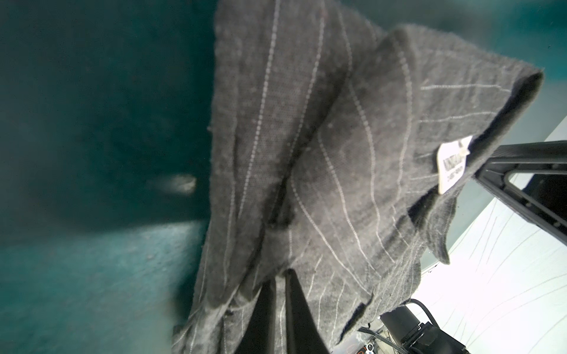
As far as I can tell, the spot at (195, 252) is 10 centimetres from the camera.
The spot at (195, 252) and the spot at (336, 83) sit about 10 centimetres from each other.
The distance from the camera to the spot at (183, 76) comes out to 6 centimetres.
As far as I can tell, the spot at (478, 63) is 8 centimetres from the camera.
